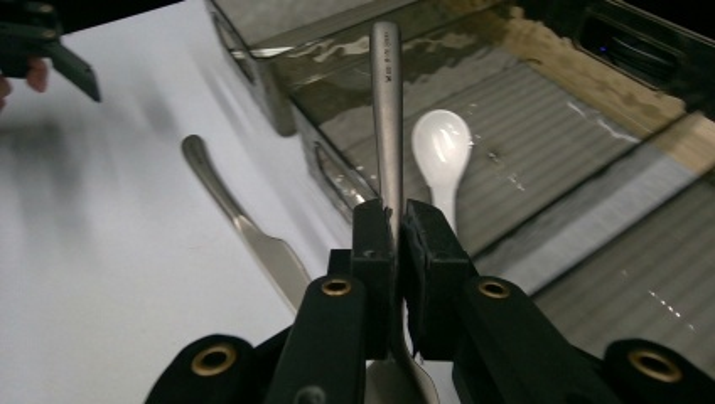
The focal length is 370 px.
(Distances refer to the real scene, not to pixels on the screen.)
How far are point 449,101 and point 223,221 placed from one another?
0.710 feet

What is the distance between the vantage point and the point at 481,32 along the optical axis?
297 mm

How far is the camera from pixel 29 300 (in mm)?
238

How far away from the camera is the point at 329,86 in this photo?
0.812ft

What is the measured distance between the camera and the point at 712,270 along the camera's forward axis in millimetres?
226

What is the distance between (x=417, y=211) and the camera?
9.4 centimetres

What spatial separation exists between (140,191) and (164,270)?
0.08 metres

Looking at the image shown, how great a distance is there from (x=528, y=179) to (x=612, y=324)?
0.11 m

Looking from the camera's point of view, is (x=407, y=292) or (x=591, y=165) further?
(x=591, y=165)

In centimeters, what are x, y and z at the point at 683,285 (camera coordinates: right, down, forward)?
(19.9, 5.1, 22.1)

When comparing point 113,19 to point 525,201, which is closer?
point 525,201

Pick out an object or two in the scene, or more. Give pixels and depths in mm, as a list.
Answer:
- white spoon (439, 155): 271 mm
- knife (245, 231): 257 mm
- metal utensil (387, 108): 113 mm

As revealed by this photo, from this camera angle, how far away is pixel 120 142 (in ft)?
1.05

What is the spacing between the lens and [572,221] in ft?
0.81

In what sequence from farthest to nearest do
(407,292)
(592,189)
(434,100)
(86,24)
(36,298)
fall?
(86,24) → (434,100) → (36,298) → (592,189) → (407,292)

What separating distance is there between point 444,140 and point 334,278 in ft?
0.74

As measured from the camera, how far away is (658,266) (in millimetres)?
228

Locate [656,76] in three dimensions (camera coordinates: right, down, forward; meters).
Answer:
(0.229, -0.096, 0.278)
